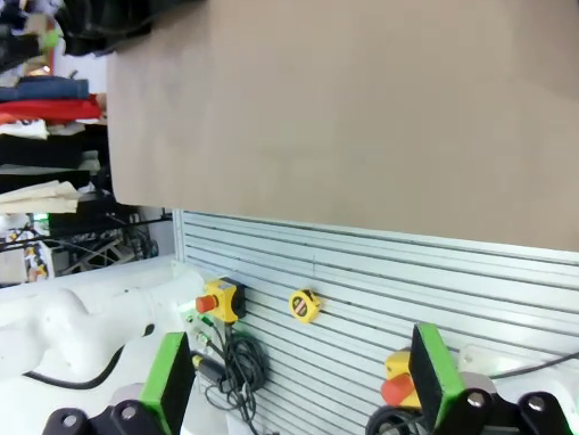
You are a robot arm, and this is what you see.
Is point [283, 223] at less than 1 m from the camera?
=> yep
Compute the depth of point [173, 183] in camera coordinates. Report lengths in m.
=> I'd estimate 0.793 m.
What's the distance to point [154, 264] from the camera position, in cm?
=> Around 213.2 cm.
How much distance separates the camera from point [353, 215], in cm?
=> Around 48.8 cm.
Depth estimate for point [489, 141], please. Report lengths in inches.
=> It's 13.9 in away.
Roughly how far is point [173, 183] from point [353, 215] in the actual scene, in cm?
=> My estimate is 43.5 cm.
